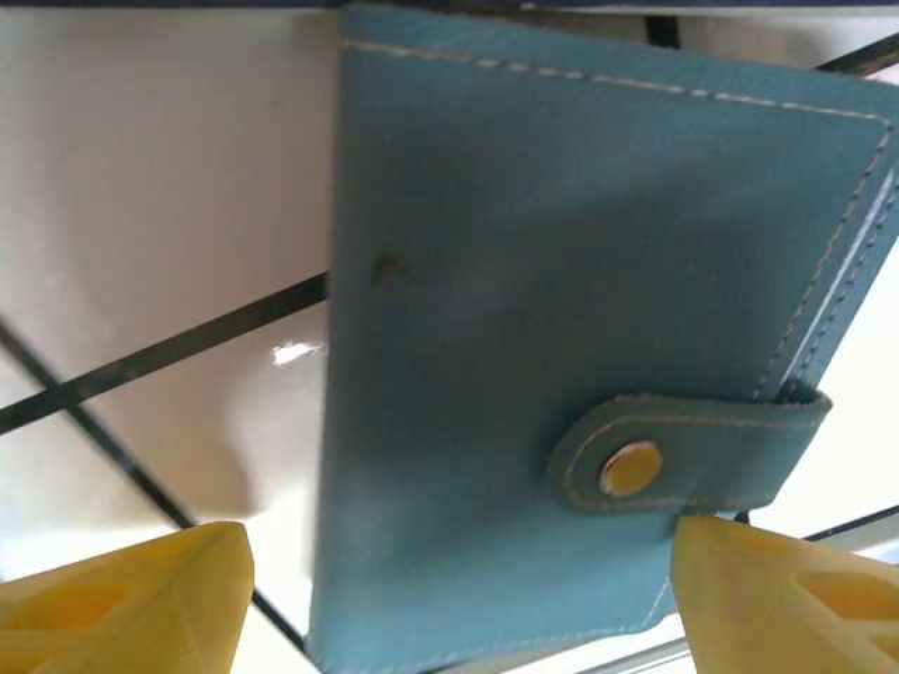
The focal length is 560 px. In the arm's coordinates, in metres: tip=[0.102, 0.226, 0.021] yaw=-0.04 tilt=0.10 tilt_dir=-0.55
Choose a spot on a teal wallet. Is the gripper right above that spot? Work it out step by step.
Teal wallet: pixel (562, 323)
Where the gripper would land: (461, 547)
Gap right in the image ≈ 0.013 m
Gap up in the image ≈ 0.043 m
Image right, in the arm's axes = (cos(yaw), sin(yaw)) = (cos(-0.04), sin(-0.04)) = (0.999, -0.040)
Image up, in the arm's axes = (-sin(yaw), cos(yaw)) = (0.040, 0.999)
Move = gap right × image right + gap up × image up = 0.013 × (0.999, -0.040) + 0.043 × (0.040, 0.999) = (0.015, 0.042) m
Target = tip + move = (0.102, 0.226) + (0.015, 0.042) = (0.117, 0.268) m
Length of the move = √(0.015² + 0.042²) = 0.045 m
Lined up (within 0.02 m)? 0.045 ≥ 0.02, so no
